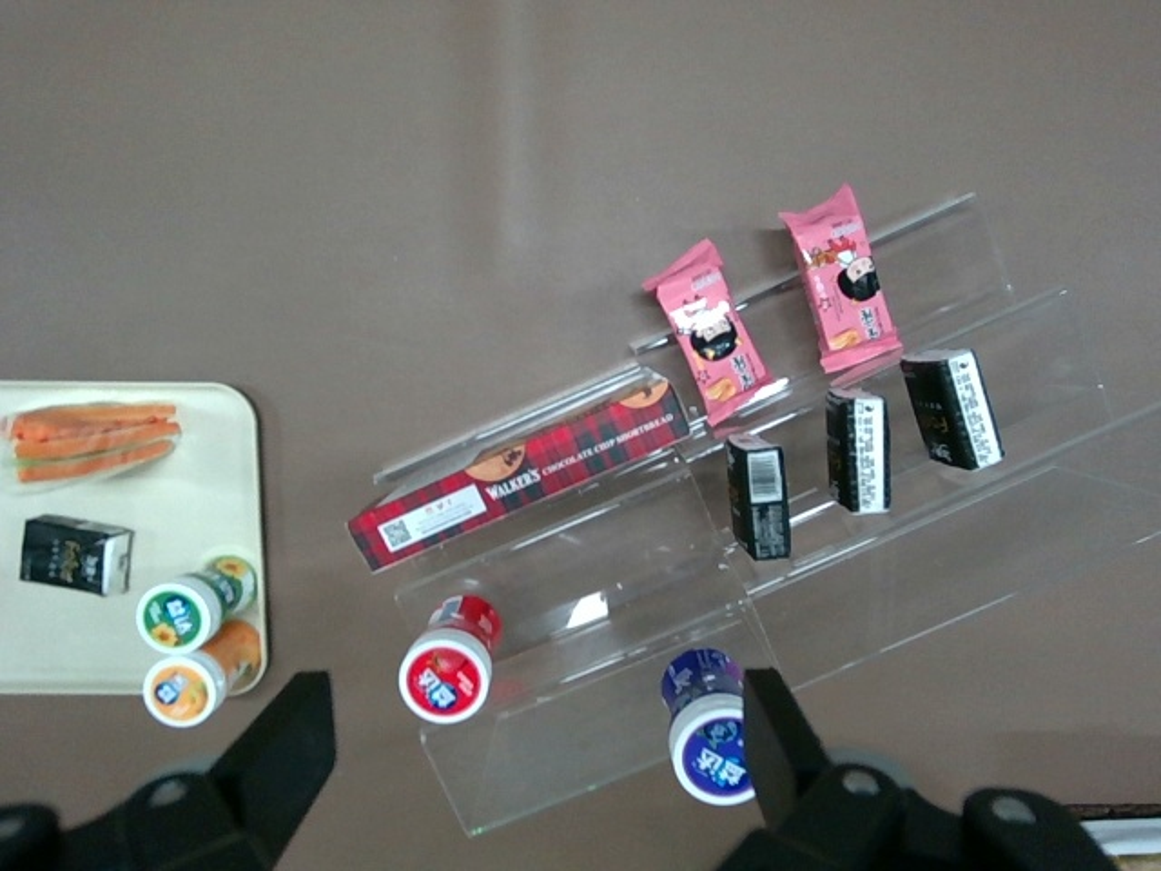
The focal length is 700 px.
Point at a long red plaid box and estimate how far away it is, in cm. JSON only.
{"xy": [623, 430], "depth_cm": 46.5}
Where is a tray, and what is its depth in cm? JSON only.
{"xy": [191, 507], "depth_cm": 58.5}
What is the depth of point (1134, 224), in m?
0.557
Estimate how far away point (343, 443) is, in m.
0.580
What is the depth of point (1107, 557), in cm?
58.7
